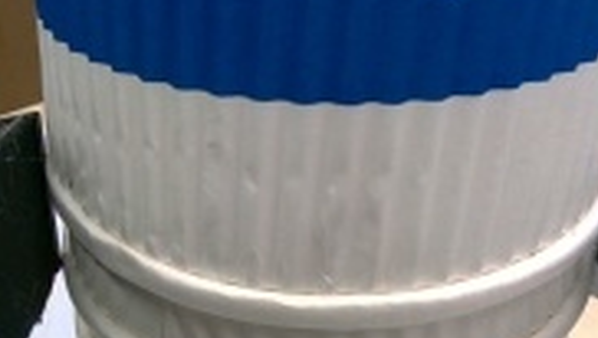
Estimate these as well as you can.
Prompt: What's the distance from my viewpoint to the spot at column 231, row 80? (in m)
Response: Roughly 0.063 metres from the viewpoint.

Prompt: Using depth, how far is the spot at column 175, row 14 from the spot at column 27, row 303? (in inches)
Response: It's about 2.0 inches.

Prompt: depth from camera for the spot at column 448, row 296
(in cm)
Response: Estimated at 7.2 centimetres.

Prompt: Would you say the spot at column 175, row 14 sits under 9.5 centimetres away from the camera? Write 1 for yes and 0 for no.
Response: 1

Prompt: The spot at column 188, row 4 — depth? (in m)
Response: I'd estimate 0.061 metres.

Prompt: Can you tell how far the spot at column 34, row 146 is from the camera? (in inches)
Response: The depth is 3.9 inches.

